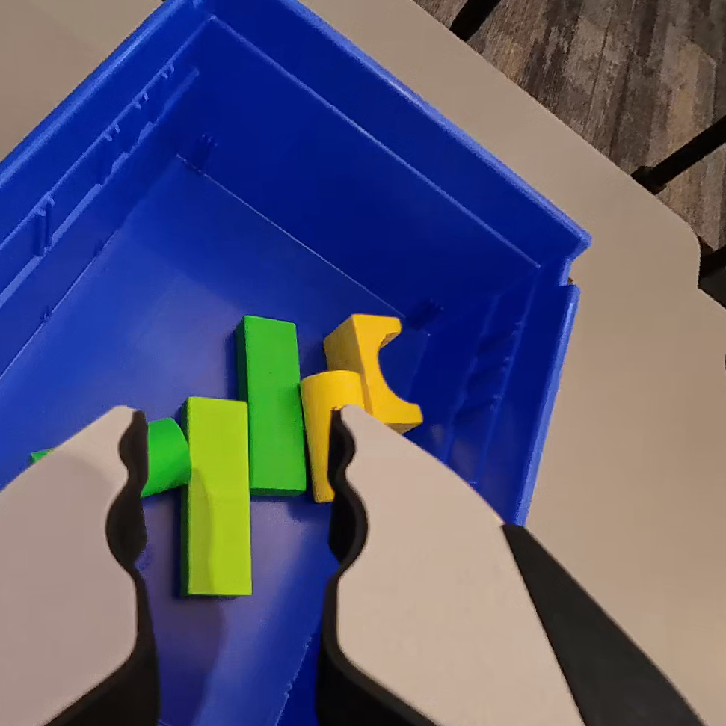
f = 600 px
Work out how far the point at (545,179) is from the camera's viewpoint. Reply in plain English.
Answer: 53 centimeters, roughly.
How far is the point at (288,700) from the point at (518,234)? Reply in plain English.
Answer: approx 25 centimeters
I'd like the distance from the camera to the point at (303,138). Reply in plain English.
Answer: Depth: 32 centimeters.
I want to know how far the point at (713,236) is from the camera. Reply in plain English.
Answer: 228 centimeters.
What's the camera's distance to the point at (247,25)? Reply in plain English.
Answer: Maybe 29 centimeters.
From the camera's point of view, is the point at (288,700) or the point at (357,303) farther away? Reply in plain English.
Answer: The point at (357,303) is the farther one.
